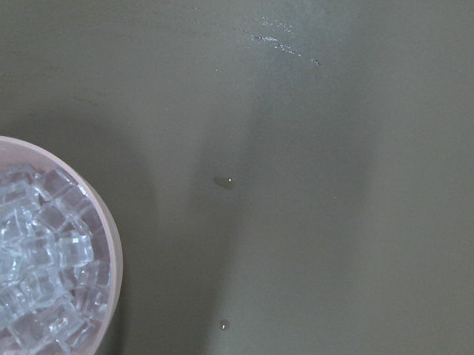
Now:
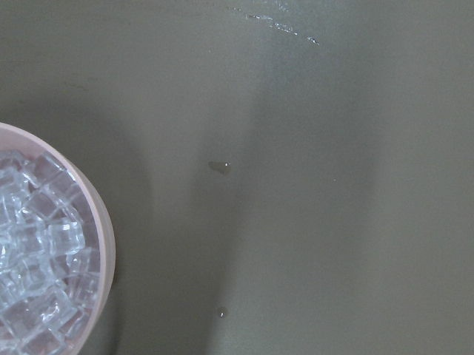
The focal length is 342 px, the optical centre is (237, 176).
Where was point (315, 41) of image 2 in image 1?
[318, 63]
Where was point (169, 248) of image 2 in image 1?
[174, 260]
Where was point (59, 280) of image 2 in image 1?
[67, 292]
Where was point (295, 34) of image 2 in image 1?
[299, 55]
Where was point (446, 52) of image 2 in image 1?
[443, 76]
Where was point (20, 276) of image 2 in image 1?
[29, 288]
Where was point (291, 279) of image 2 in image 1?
[292, 293]
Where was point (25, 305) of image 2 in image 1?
[34, 316]
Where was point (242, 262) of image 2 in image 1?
[244, 276]
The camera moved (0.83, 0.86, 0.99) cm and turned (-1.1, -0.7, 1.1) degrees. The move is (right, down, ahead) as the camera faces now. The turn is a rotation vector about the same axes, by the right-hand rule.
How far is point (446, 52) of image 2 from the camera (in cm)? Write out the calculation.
In image 1: (443, 76)
Lens distortion: small
Without the rotation = (443, 76) rotated by (1.1, 0.7, -1.1) degrees = (448, 64)
Parallax in y = 64 - 52 = 12 px
Pixels from centre = 64 - 176 = -112 px
Depth = (focal length · move down - pixels from centre · move ahead) / parallax = (342 · 0.86 - (-112) · 0.99) / 12 = (294.12 - (-110.88)) / 12 = 405 / 12 = 33.8 cm
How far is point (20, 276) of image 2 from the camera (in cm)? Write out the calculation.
In image 1: (29, 288)
Lens distortion: small
Without the rotation = (29, 288) rotated by (1.1, 0.7, -1.1) degrees = (38, 284)
Parallax in x = 38 - 20 = 18 px
Pixels from centre = 38 - 237 = -199 px
Depth = (focal length · move right - pixels from centre · move ahead) / parallax = (342 · 0.83 - (-199) · 0.99) / 18 = (283.86 - (-197.01)) / 18 = 480.87 / 18 = 26.7 cm
